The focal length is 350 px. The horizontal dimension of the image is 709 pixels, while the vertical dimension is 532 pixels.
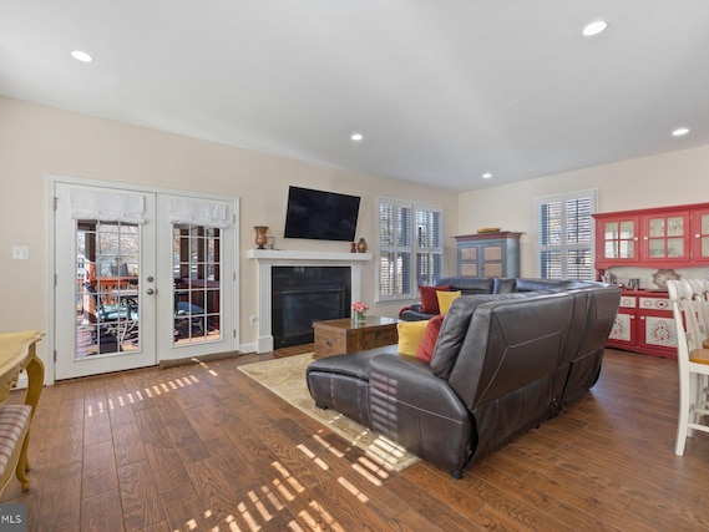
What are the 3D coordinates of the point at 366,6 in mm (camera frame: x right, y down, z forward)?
(68, -1513, 2074)

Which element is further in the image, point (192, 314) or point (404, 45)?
point (192, 314)

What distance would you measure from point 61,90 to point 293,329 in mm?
3544

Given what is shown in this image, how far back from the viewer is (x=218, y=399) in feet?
9.70

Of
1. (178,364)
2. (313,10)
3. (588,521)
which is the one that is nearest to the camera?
(588,521)

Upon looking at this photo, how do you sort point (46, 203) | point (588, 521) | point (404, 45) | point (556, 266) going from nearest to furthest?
point (588, 521) < point (404, 45) < point (46, 203) < point (556, 266)

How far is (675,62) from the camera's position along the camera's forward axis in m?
2.73

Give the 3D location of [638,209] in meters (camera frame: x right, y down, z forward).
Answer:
(3.80, -0.75, 4.94)

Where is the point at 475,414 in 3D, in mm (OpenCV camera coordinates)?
(613, 758, 1841)

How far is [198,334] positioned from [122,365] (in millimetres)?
817

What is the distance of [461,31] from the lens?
7.64ft

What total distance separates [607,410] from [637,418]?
0.18 m

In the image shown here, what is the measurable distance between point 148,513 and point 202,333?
277cm

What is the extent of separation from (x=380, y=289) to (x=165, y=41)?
14.9ft

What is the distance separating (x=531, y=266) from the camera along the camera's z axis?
20.6ft

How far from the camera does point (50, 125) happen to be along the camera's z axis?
3268 mm

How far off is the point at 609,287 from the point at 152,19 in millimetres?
3768

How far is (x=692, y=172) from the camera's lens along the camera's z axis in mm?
4751

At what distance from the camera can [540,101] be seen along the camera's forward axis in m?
3.33

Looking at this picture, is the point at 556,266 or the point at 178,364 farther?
the point at 556,266

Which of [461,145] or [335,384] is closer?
[335,384]

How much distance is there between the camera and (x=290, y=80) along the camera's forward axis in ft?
9.42

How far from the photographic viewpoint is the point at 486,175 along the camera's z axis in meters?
5.94
